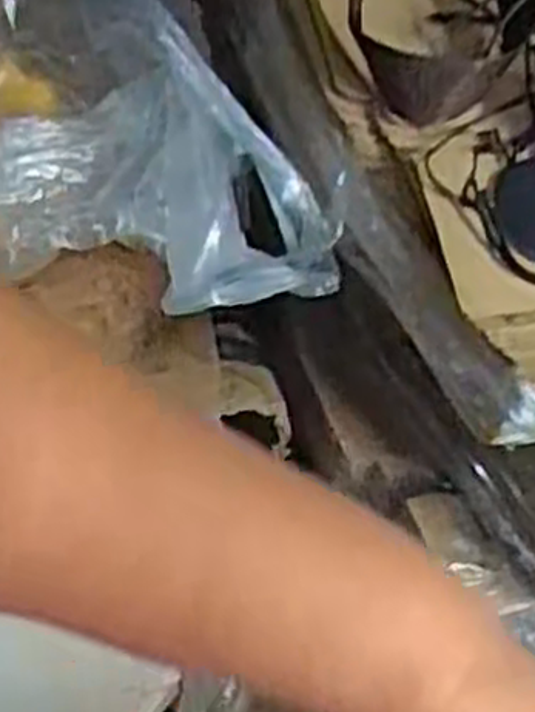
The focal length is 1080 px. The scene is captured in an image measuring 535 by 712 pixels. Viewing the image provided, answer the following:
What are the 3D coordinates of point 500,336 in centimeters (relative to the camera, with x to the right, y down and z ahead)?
(8.5, -0.6, 41.3)

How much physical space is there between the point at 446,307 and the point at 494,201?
0.044m

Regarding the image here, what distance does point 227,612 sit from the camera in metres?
0.236

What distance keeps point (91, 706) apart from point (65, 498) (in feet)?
1.691

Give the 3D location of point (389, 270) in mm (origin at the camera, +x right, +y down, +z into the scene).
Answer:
(49, -34, 457)

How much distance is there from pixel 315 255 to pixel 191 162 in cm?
6.6

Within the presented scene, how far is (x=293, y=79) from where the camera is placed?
58.5 cm

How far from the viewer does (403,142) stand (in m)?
0.458

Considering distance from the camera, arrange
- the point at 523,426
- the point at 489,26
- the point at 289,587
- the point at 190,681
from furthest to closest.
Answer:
the point at 190,681 > the point at 489,26 > the point at 523,426 > the point at 289,587

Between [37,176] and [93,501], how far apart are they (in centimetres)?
26.5

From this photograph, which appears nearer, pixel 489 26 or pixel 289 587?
pixel 289 587

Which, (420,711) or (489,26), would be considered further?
(489,26)

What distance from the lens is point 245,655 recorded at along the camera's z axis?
242 millimetres

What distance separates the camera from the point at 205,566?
0.763 feet

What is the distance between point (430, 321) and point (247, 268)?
0.256 feet

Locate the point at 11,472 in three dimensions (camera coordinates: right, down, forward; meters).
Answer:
(-0.058, 0.026, 0.240)

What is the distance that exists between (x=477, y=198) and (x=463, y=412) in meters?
0.083

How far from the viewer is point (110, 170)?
0.481m

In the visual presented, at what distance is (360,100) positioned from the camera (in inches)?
18.31

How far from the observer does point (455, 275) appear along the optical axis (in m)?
0.425

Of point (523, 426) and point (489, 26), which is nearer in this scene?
point (523, 426)

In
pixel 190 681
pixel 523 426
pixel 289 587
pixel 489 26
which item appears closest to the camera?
pixel 289 587

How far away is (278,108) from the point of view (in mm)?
612
